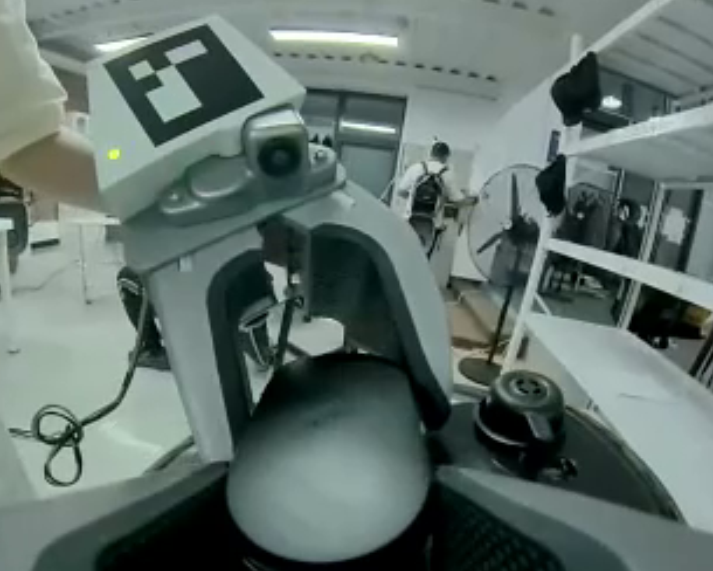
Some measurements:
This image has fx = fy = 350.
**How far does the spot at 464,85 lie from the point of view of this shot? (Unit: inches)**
About 166.5 inches from the camera.

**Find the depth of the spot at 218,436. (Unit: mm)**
That's 109 millimetres.

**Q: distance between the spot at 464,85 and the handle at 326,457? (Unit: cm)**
It's about 511.5 centimetres.

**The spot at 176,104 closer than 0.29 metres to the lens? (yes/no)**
Yes.

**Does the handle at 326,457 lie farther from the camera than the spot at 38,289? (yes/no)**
No.

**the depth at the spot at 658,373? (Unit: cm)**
I'd say 109.7 centimetres.

